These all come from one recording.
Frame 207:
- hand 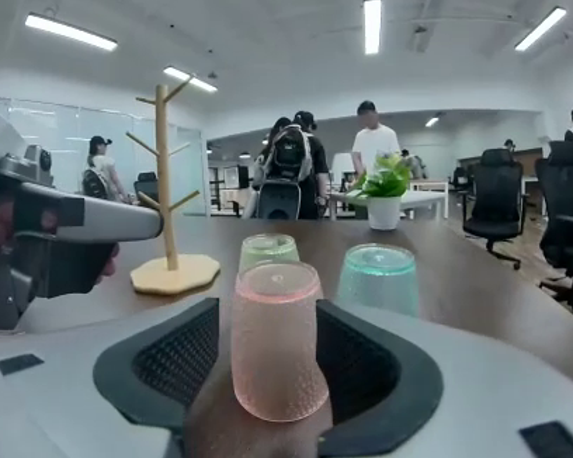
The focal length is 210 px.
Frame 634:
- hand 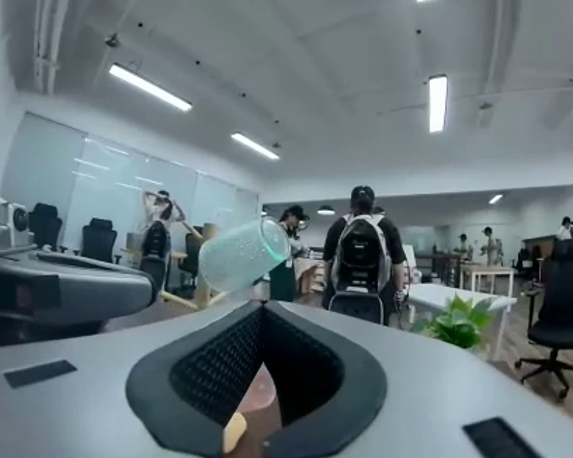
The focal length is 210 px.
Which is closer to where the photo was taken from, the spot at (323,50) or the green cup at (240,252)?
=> It's the green cup at (240,252).
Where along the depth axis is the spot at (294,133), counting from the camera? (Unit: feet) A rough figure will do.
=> The camera is 15 feet from the spot at (294,133).
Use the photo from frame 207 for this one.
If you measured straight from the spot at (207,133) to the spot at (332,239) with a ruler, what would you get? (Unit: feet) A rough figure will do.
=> Just about 18 feet.
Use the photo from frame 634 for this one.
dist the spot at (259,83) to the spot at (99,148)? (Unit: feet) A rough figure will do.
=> My estimate is 9 feet.
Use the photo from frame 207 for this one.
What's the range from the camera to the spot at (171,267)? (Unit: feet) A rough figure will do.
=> About 1 foot.
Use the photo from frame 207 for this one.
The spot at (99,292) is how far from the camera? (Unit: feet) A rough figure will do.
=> About 1 foot from the camera.
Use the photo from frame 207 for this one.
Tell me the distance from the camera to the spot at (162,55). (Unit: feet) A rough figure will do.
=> It's roughly 9 feet from the lens.
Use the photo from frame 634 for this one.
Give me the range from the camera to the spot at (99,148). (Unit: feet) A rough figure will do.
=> That's 8 feet.
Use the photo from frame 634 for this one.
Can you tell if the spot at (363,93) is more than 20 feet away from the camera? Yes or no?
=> No.
